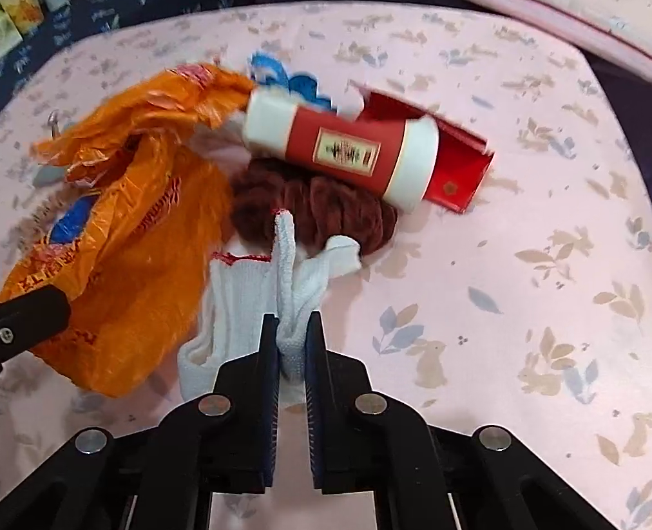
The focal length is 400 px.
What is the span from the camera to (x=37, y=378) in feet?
0.602

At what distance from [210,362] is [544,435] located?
149 millimetres

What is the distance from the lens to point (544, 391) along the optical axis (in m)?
0.161

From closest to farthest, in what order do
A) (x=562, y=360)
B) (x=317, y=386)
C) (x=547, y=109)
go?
(x=317, y=386) → (x=562, y=360) → (x=547, y=109)

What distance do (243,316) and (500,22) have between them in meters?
0.381

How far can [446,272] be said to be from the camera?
0.197 m

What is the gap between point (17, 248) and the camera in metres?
0.234

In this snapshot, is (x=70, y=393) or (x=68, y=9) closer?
(x=70, y=393)

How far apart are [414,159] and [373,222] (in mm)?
35

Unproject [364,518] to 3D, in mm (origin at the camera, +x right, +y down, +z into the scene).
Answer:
(18, 107, 144)

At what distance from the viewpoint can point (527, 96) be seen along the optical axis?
0.852 feet

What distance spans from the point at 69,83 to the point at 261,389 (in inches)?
17.97

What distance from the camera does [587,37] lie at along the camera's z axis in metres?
0.287

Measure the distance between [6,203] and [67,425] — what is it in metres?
0.219

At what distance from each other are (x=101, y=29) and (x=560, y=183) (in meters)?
0.651

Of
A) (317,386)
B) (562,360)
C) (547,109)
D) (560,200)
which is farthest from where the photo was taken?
(547,109)

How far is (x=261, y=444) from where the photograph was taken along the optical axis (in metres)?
0.073

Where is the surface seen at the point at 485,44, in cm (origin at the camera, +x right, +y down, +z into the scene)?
(14.9, -19.4, 30.0)

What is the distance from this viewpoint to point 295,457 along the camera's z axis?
159 millimetres

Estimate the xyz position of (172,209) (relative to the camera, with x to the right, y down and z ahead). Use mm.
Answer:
(-70, -25, 172)

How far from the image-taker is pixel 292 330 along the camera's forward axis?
0.116m

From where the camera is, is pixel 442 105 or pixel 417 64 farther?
pixel 417 64
